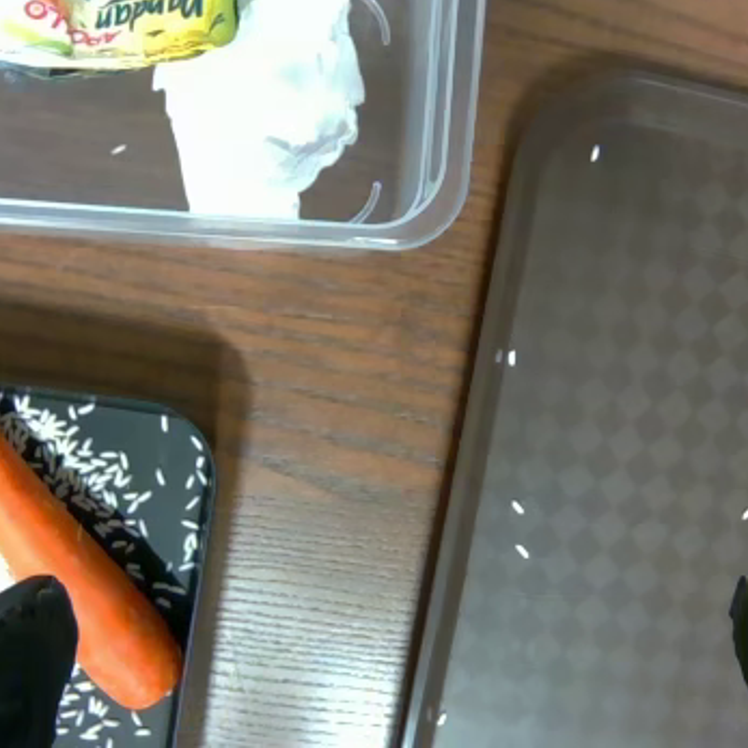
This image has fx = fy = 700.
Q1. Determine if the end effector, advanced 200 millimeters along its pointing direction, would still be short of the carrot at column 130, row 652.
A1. Nope.

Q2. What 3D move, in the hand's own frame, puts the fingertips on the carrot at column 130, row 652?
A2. Left 97 millimeters, down 128 millimeters, forward 105 millimeters.

